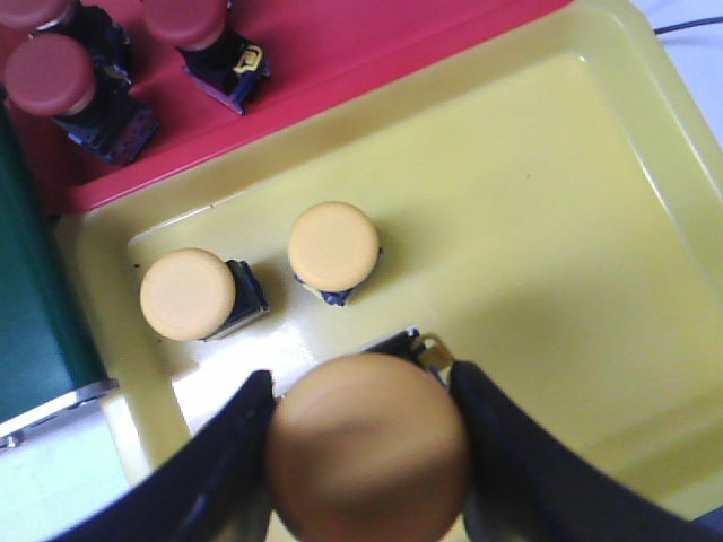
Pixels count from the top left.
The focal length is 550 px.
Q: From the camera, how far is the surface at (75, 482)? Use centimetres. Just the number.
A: 29.4
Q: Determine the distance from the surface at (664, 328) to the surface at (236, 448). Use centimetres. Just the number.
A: 27.7
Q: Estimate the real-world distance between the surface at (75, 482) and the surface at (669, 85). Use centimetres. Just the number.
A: 37.0
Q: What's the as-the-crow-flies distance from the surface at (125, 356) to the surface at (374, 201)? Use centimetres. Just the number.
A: 15.2
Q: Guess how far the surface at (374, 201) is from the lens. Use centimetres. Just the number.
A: 31.1
